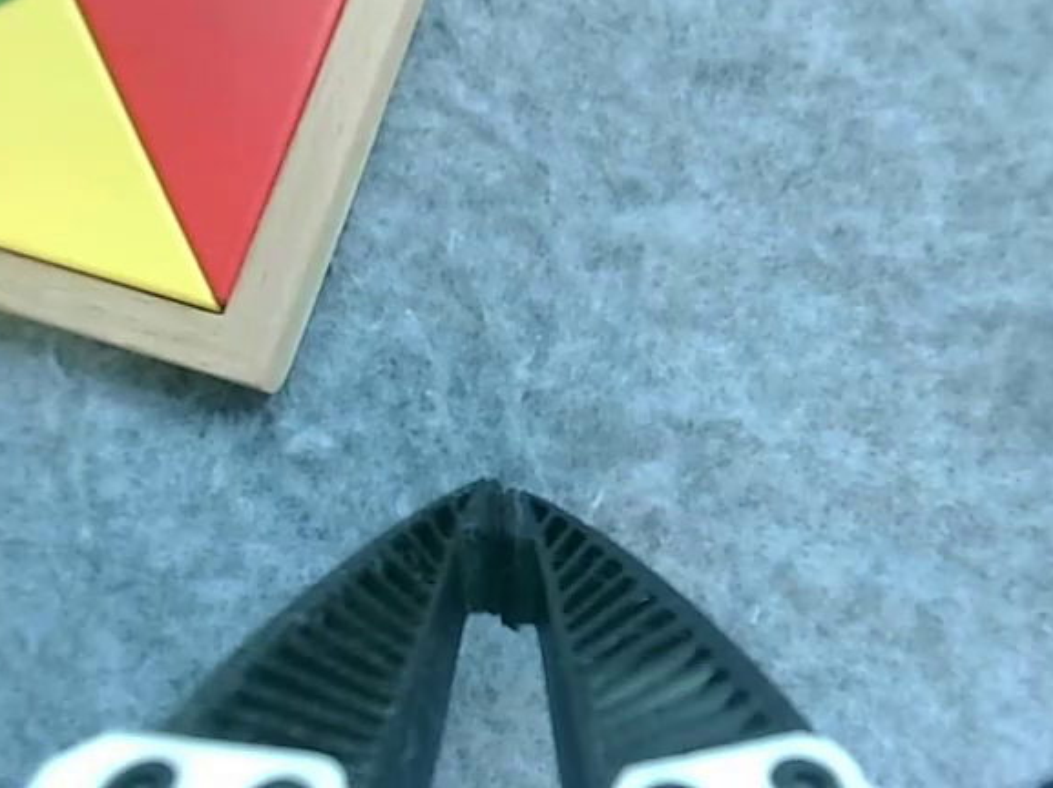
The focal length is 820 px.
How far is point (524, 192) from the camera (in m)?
0.144
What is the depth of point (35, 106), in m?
0.138
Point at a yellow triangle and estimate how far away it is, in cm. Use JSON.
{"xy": [53, 181], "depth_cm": 13.5}
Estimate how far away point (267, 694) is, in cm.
8.3
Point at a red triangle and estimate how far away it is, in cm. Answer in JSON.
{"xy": [212, 17], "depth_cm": 14.1}
